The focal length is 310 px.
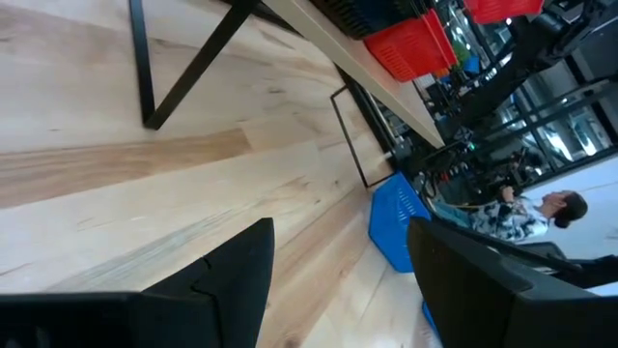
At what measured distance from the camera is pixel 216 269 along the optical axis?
68mm

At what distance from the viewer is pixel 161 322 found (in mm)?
42

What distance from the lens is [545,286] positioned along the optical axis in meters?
0.059

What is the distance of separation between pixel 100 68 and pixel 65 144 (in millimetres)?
77

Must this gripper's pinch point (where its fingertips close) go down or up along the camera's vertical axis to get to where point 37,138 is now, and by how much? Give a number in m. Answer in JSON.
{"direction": "up", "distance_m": 0.041}

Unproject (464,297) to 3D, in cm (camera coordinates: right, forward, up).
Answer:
(3.6, 7.2, -2.8)

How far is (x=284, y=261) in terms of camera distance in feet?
0.994

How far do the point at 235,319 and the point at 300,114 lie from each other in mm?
434

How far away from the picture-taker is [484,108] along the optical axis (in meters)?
0.630

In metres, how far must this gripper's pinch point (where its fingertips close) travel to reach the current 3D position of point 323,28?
0.149

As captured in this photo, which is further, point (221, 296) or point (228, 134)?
point (228, 134)

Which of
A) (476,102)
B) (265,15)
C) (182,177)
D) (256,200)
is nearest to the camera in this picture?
(182,177)

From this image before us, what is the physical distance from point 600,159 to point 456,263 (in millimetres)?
4526

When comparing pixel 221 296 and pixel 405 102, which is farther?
pixel 405 102

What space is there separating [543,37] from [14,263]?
72.6 centimetres

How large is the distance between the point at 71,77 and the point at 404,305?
479mm

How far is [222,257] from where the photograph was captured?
0.245ft

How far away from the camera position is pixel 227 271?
0.223 ft

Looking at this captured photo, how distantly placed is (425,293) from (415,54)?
0.919 ft

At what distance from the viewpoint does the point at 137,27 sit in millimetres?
282

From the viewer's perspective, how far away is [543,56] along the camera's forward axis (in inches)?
21.33

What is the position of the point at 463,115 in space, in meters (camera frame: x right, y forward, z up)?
(0.317, 0.653, 0.129)

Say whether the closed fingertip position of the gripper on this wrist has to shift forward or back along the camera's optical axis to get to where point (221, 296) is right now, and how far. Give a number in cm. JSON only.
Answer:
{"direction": "back", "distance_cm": 4.8}

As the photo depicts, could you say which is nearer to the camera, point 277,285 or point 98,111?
point 98,111

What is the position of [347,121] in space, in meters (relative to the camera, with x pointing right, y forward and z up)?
(0.073, 0.654, 0.117)

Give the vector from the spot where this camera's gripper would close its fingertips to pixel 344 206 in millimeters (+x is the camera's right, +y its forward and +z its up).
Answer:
(37, 353, -24)

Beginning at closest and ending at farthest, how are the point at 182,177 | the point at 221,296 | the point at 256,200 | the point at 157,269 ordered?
1. the point at 221,296
2. the point at 157,269
3. the point at 182,177
4. the point at 256,200
